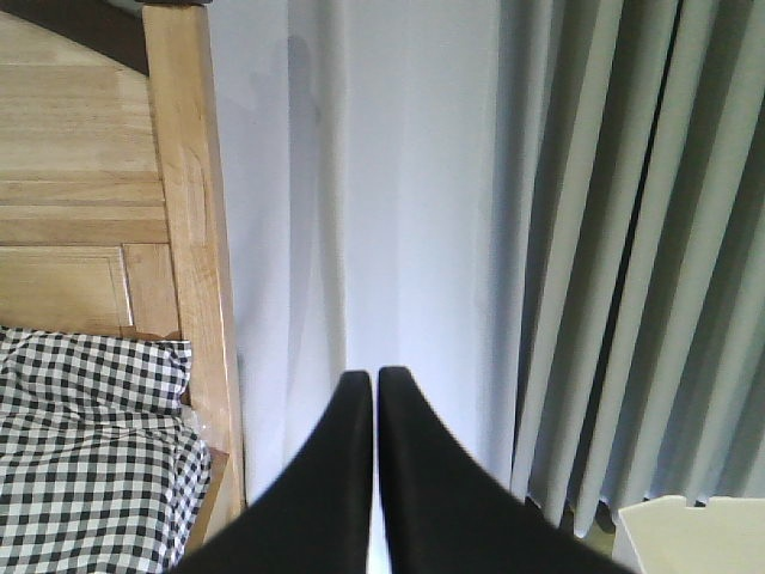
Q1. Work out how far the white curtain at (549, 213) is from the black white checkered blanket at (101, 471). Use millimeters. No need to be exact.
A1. 762

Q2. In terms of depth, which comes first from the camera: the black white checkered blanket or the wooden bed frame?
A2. black white checkered blanket

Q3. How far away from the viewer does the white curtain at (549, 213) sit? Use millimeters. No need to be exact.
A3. 1008

